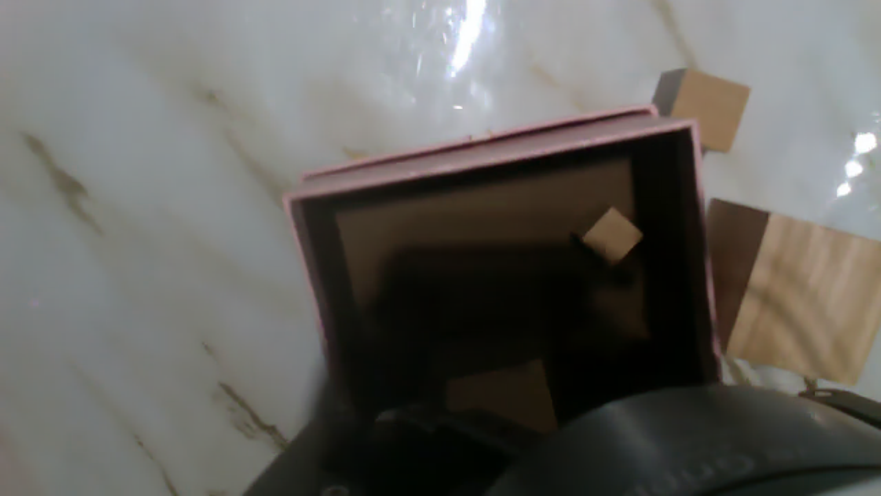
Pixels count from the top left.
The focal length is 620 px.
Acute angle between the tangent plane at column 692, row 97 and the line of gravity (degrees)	86
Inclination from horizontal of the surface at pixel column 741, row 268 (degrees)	90
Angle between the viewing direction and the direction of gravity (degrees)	9
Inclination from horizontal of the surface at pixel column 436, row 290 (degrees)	1
